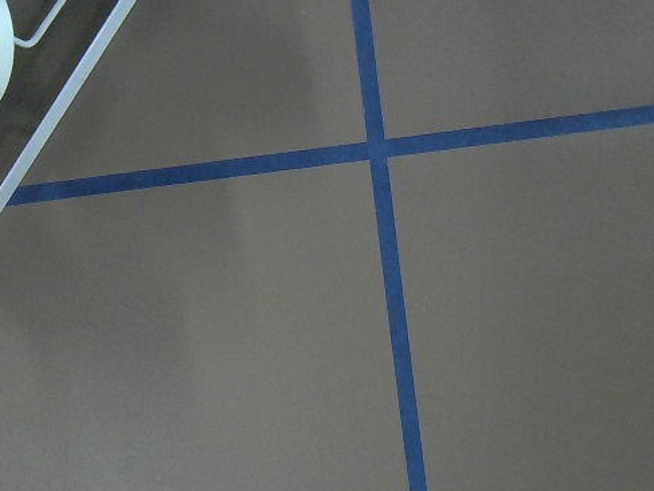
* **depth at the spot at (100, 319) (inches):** 13.8
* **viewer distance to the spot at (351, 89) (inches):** 13.6
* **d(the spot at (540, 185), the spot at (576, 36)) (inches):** 3.3
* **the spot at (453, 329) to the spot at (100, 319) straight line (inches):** 7.8
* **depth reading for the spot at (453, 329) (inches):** 13.7
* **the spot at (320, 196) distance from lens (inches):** 13.7
